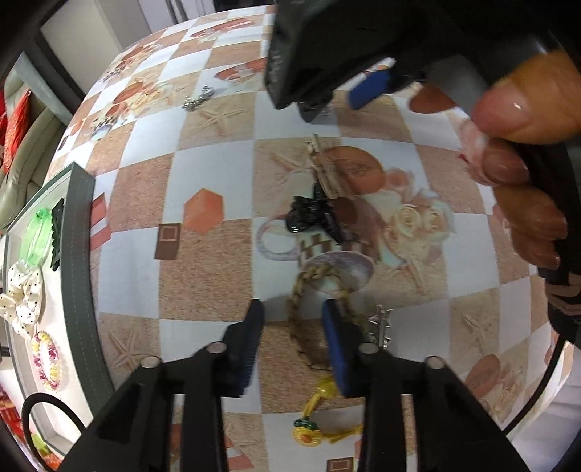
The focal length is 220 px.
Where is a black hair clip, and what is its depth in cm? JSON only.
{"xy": [307, 212], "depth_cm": 12.5}
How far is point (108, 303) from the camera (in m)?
0.126
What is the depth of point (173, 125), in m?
0.160
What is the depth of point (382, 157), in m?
0.151
